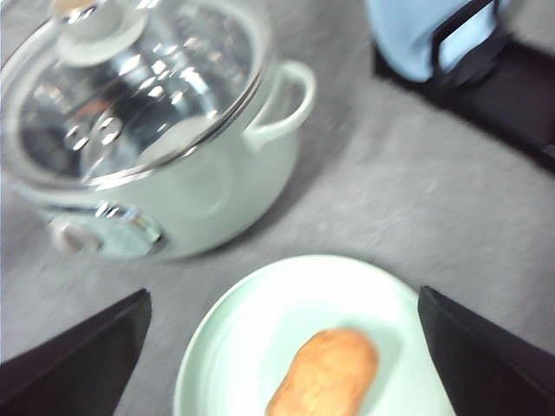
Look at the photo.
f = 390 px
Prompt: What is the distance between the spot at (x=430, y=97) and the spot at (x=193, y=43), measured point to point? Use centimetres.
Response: ~24.6 centimetres

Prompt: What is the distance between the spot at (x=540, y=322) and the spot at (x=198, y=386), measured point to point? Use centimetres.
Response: ~25.7 centimetres

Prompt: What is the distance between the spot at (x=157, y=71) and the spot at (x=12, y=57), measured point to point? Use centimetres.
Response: ~12.8 centimetres

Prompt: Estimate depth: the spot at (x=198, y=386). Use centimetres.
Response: ~29.5 centimetres

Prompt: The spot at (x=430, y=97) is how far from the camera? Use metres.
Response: ~0.403 metres

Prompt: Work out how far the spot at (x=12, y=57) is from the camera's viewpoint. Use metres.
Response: ~0.349 metres

